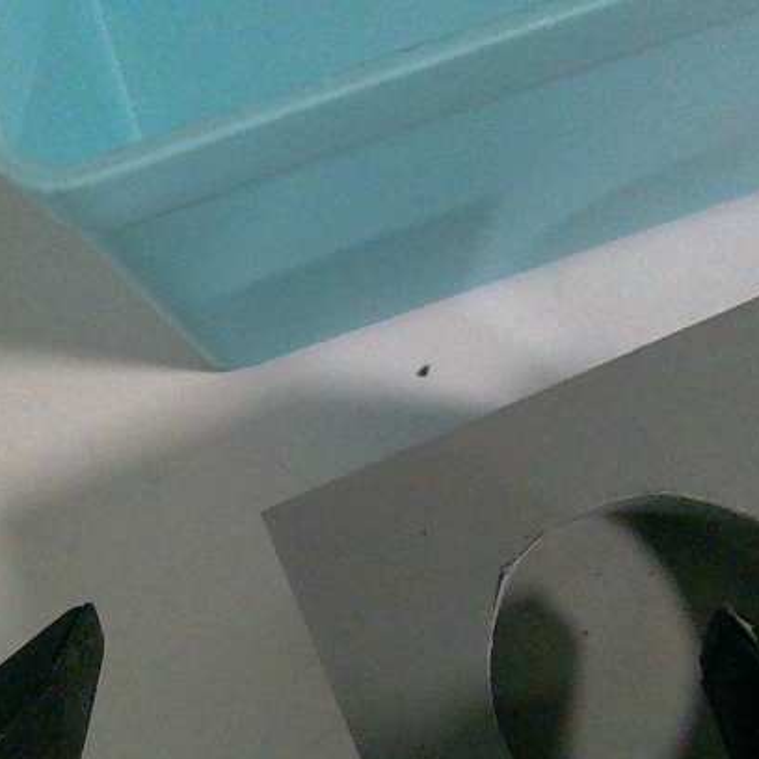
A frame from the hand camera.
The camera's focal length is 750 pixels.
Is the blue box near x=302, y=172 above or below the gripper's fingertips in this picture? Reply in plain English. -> In the picture, the blue box near x=302, y=172 is above the gripper's fingertips.
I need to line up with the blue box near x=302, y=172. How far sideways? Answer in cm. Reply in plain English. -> For the fingers to line up with the blue box near x=302, y=172, the hand should shift 1.2cm left.
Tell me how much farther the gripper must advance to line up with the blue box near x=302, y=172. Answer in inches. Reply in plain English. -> In the pointing direction, the distance still to close between the jaws and the blue box near x=302, y=172 is 1.9in.
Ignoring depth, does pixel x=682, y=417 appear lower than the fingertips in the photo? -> No.
